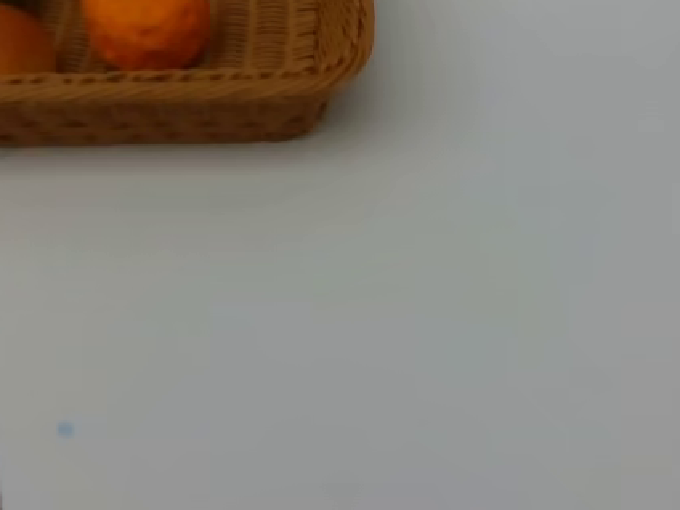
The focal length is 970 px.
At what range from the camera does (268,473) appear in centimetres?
42.1

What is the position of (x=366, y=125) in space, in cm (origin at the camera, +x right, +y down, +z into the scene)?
(1.5, -7.5, 56.6)

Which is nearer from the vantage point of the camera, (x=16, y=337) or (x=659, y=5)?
(x=16, y=337)

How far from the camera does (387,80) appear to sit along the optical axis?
0.592 m

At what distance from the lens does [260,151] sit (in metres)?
0.554

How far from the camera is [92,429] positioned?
1.434 ft

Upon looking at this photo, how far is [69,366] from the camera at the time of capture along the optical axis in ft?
1.507

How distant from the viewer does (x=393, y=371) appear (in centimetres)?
45.3

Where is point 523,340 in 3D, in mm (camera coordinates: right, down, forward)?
(86, 40, 463)

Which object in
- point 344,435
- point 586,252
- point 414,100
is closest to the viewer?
point 344,435

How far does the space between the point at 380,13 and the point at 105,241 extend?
24.9 cm

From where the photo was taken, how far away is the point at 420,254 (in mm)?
500

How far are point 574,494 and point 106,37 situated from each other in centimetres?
34.5

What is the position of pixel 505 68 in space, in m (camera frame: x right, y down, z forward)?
(0.102, -0.115, 0.598)

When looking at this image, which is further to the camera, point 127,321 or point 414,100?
point 414,100

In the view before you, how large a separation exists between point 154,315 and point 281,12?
9.91 inches

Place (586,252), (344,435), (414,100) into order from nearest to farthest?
(344,435), (586,252), (414,100)

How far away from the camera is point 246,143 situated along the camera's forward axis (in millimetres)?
557

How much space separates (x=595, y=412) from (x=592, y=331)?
1.77 inches

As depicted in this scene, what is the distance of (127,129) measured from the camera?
1.776 feet

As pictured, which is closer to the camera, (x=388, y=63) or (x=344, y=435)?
(x=344, y=435)

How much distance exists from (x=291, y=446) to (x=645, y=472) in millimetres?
149

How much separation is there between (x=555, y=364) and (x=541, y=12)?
0.277 m
